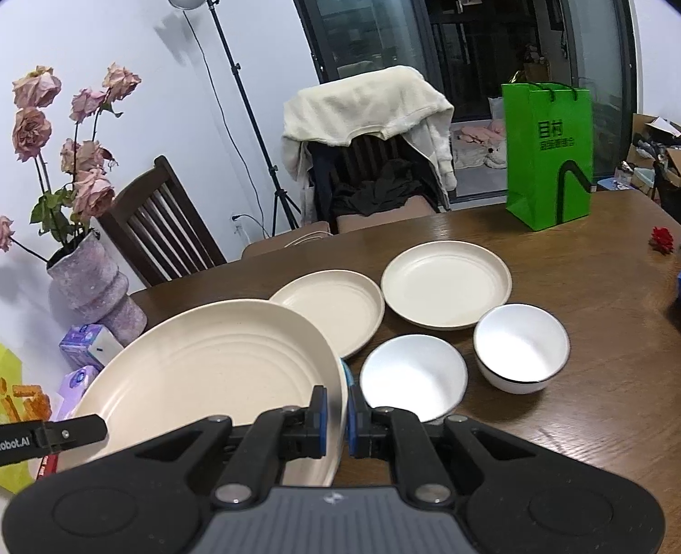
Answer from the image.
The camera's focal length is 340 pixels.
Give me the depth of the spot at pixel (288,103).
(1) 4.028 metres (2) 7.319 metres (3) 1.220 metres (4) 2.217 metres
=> (3)
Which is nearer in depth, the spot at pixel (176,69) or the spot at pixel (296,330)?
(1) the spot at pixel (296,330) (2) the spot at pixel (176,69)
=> (1)
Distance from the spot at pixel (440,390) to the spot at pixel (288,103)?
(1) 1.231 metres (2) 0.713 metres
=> (1)
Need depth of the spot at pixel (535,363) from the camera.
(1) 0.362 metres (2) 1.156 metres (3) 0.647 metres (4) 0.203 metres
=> (1)
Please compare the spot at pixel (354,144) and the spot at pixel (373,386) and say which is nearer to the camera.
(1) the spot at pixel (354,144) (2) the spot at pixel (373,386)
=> (2)
